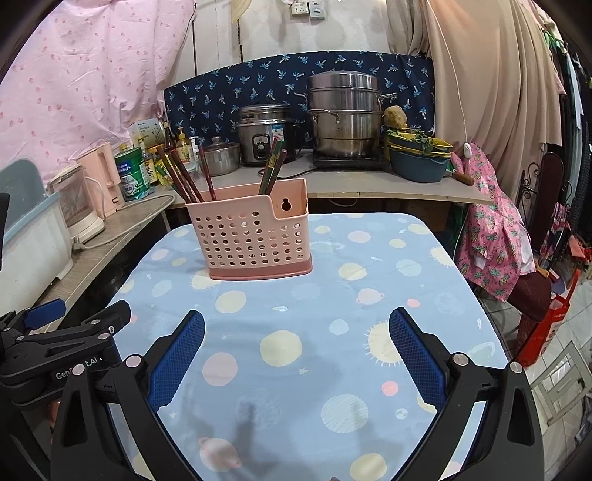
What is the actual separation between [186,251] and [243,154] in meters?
0.570

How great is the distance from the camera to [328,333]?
277mm

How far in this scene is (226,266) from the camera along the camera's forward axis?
0.375 m

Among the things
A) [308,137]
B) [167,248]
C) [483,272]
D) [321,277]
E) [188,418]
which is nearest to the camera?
[188,418]

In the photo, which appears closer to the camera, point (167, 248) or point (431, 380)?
point (431, 380)

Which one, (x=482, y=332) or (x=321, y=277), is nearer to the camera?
(x=482, y=332)

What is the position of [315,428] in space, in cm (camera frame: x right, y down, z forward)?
(1.8, 18.0, 17.8)

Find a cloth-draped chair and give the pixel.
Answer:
[496,229]

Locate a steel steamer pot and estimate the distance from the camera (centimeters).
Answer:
(346, 114), 65.3 centimeters

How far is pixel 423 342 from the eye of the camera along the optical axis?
7.7cm

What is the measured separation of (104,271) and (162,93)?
3.430 feet

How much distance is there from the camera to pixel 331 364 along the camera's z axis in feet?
0.789

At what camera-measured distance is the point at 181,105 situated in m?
0.970

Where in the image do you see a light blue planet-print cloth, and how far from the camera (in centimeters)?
(315,295), 33.8 centimeters

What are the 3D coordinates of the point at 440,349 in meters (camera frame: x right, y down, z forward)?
(0.056, 0.039, 0.071)

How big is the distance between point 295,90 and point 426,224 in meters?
0.845

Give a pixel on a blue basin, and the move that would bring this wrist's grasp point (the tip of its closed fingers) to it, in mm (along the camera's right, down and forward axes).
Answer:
(417, 162), offset (379, -308, 489)

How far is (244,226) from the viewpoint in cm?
33.1

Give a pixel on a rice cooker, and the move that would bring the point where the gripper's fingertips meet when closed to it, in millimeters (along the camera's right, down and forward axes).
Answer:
(264,133), offset (-128, -479, 670)

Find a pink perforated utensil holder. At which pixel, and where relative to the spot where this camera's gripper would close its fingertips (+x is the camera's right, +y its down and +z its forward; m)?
(251,236), offset (-0.070, -0.055, 0.211)

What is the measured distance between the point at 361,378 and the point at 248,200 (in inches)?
10.51

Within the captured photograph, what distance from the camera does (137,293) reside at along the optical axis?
0.363 m

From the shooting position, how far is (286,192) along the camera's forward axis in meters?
0.367
